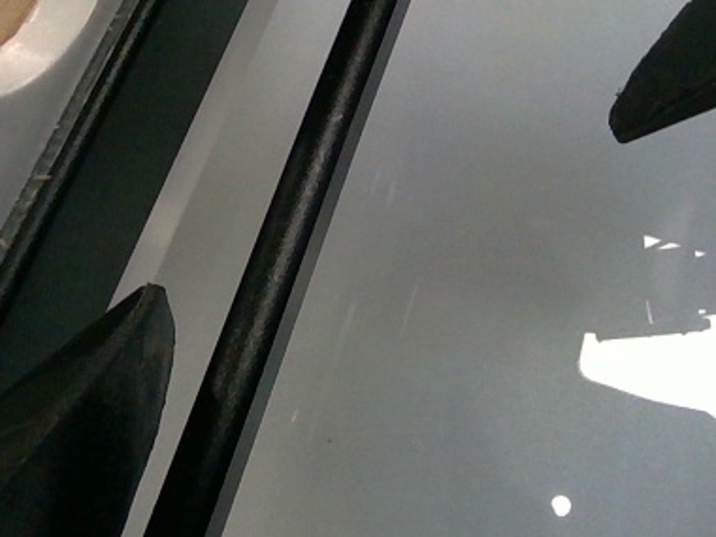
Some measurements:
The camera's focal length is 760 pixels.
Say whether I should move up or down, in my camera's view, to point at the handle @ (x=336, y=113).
Up.
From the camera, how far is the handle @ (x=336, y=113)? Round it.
4 inches or so.
